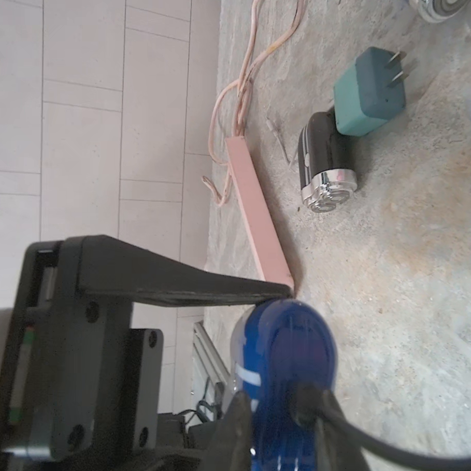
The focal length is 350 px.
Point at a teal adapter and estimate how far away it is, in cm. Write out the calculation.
Location: (371, 81)
Opposite edges: (333, 93), (404, 89)
Size in pixels = √((404 - 333)² + (93 - 89)²) = 71 px
Actual size ≈ 5.0 cm
Depth = focal length × actual size / size in pixels = 350 × 5.0 / 71 = 24.6 cm
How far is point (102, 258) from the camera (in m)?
0.129
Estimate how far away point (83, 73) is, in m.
0.648
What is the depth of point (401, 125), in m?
0.237
